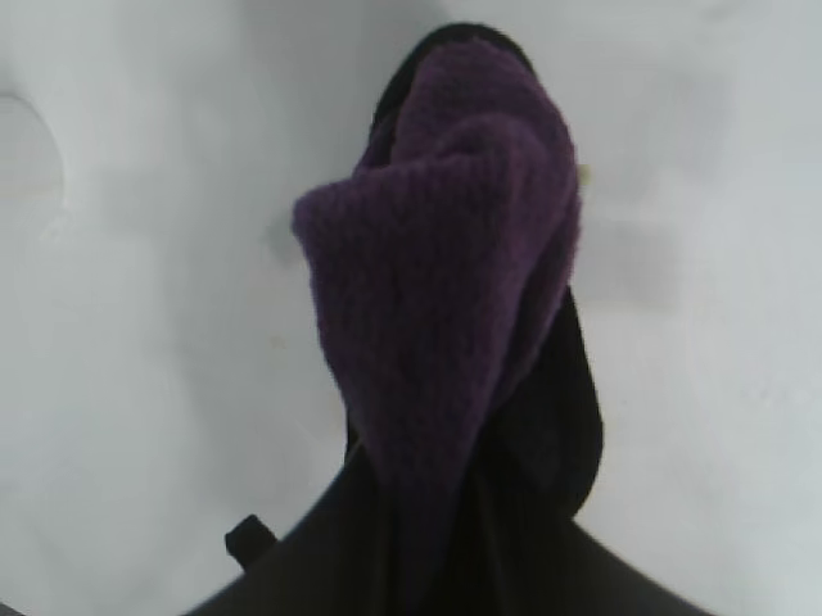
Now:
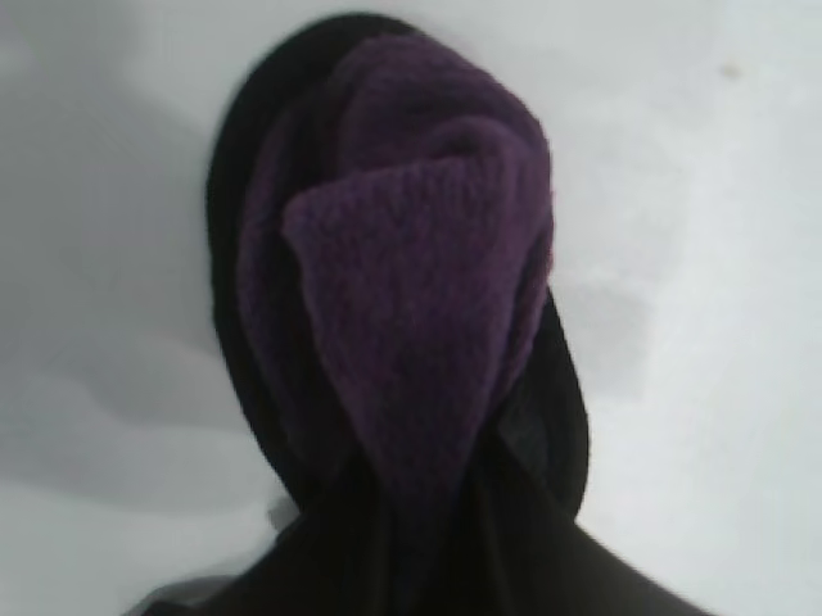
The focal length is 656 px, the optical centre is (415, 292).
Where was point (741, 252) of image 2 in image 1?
out of view
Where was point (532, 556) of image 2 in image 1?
on the gripper
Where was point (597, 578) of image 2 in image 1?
on the gripper
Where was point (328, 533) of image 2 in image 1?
on the gripper
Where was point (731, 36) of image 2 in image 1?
out of view
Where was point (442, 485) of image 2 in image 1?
on the gripper
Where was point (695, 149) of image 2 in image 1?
out of view
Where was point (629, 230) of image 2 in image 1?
out of view
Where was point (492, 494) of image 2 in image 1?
on the gripper
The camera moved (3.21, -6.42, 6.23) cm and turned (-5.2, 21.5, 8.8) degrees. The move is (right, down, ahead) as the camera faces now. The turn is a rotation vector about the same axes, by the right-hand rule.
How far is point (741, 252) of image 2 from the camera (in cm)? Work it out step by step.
Match in image 1: out of view, so can't triangulate
Estimated depth ~ 13.6 cm
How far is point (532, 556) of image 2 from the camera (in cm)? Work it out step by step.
Match in image 1: it moves with the camera, so can't triangulate
Estimated depth ~ 7.3 cm
